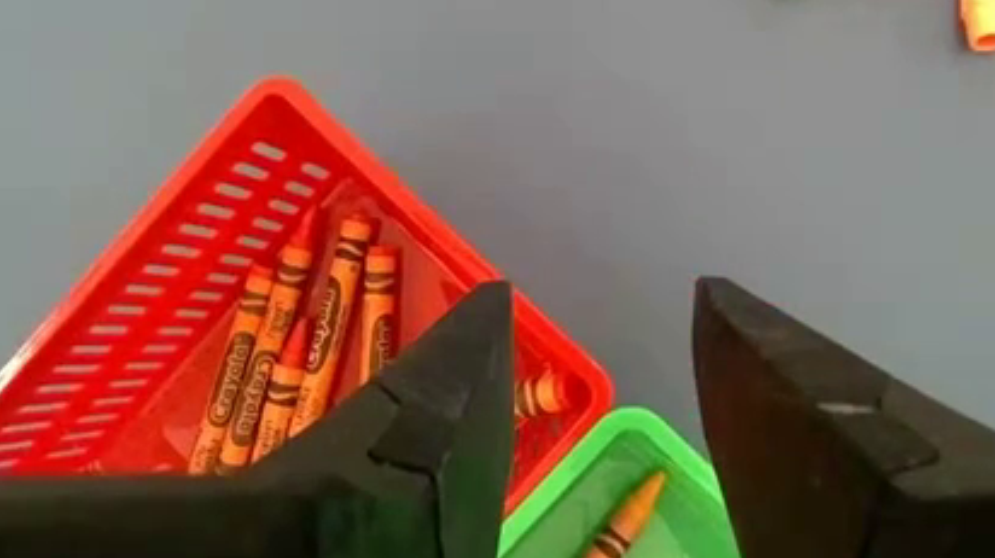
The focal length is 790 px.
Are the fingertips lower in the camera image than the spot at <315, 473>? No.
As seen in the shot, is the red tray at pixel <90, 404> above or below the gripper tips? The red tray at pixel <90, 404> appears below the gripper tips in the shot.
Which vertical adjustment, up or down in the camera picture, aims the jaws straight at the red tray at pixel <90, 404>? To point straight at the red tray, the robot's hand shifts in its camera picture down.
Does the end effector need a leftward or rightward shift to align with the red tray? Relative to my fingers, the red tray is on my left.
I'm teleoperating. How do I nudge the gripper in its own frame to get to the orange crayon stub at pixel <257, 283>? The TCP reaches the orange crayon stub at pixel <257, 283> after a tool-frame translation of 9.2 centimetres left, 5.2 centimetres down and 11.3 centimetres forward.
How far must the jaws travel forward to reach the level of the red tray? Depth-wise, along the approach, the red tray lies in front of the fingers by 9.1 centimetres.
